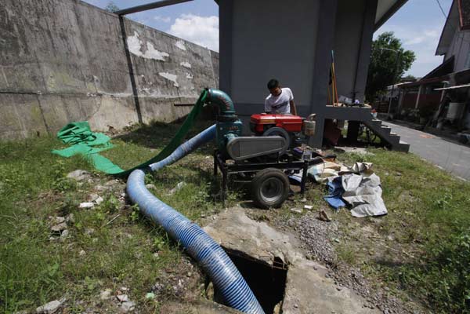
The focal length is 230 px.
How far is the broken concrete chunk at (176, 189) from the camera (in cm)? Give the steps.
Edge pixels: (169, 195), (184, 181)
Physical size ≈ 29.8 cm
Size in pixels = √((184 - 169)² + (195 - 181)²) = 21 px
Distance from the camera = focal length · physical size / size in pixels = 230 · 29.8 / 21 = 326.4 cm
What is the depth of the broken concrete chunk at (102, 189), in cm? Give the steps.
Edge pixels: (94, 187), (107, 189)
Physical size ≈ 18.3 cm
Size in pixels = √((107 - 94)² + (189 - 187)²) = 13 px
Distance from the camera = focal length · physical size / size in pixels = 230 · 18.3 / 13 = 323.8 cm
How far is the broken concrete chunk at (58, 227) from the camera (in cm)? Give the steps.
Edge pixels: (51, 230), (66, 224)
Physical size ≈ 16.3 cm
Size in pixels = √((66 - 51)² + (230 - 224)²) = 16 px
Distance from the camera = focal length · physical size / size in pixels = 230 · 16.3 / 16 = 234.3 cm
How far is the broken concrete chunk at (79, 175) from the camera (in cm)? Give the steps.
Edge pixels: (68, 178), (88, 172)
Physical size ≈ 32.4 cm
Size in pixels = √((88 - 68)² + (178 - 172)²) = 21 px
Distance from the camera = focal length · physical size / size in pixels = 230 · 32.4 / 21 = 354.9 cm
